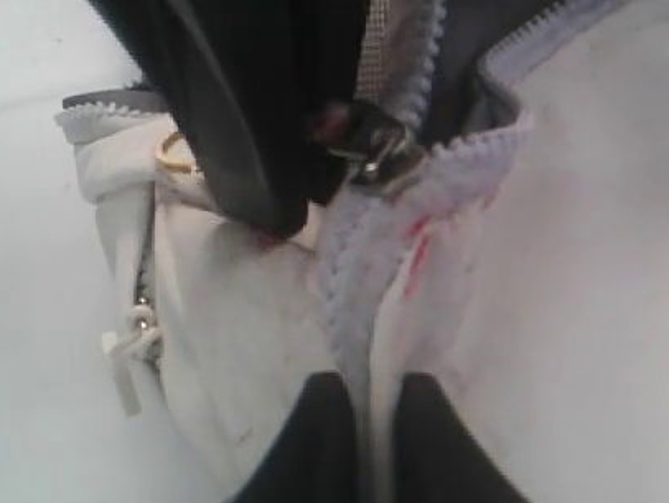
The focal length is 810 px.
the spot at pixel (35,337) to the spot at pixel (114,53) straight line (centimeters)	11
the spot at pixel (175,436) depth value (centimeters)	28
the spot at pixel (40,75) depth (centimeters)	30
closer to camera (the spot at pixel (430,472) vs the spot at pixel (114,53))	spot at pixel (430,472)
